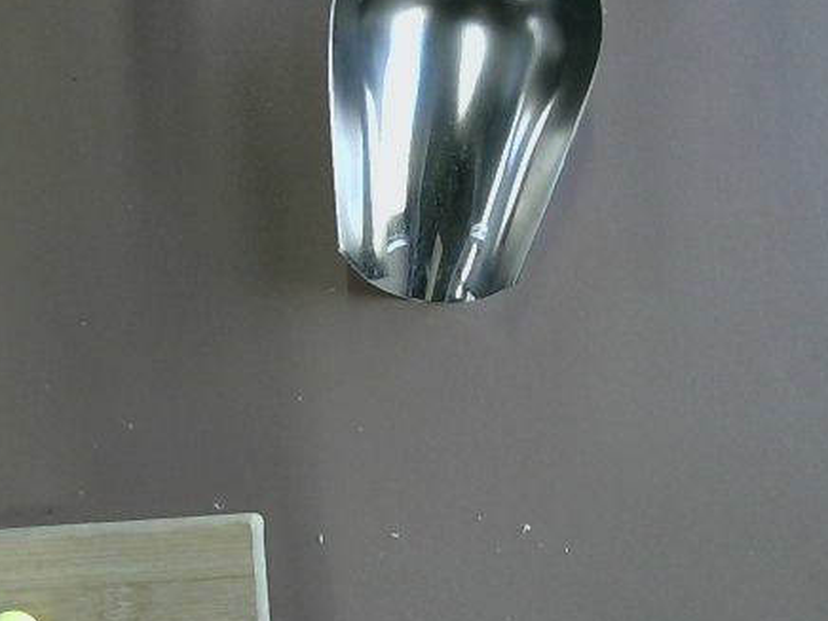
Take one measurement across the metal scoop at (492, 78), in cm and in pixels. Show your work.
Physical size ≈ 9.3 cm
Endpoints: (331, 78), (591, 78)
Size in pixels = 591 - 331 = 260 px
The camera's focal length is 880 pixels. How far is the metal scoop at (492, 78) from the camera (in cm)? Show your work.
Depth = focal length × physical size / size in pixels = 880 × 9.3 / 260 = 31.5 cm
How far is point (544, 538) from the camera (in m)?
0.344
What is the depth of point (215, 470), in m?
0.344
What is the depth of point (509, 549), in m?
0.344
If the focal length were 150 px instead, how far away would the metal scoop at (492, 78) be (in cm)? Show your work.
Depth = focal length × physical size / size in pixels = 150 × 9.3 / 260 = 5.4 cm
